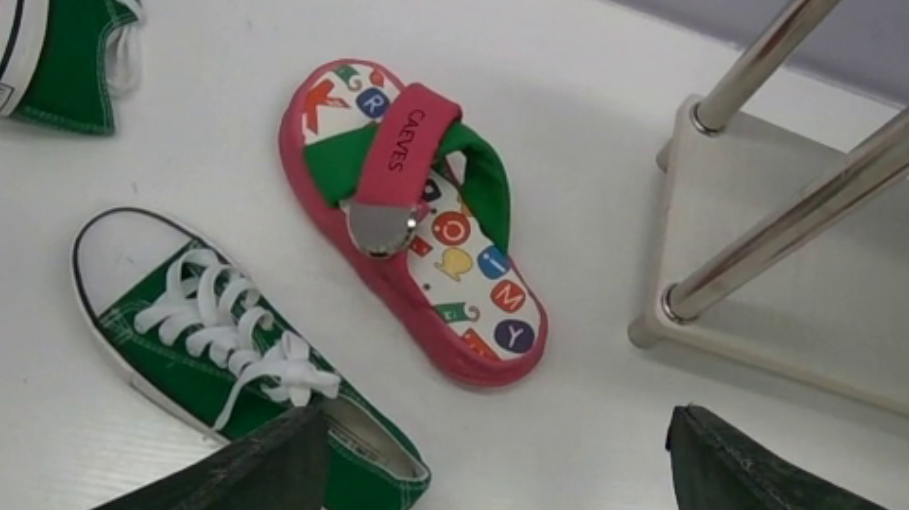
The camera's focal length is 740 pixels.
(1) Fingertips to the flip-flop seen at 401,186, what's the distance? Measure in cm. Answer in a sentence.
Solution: Right now, the flip-flop seen at 401,186 is 33.3 centimetres from the gripper tips.
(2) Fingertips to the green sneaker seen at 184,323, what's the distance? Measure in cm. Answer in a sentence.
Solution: Right now, the green sneaker seen at 184,323 is 32.0 centimetres from the gripper tips.
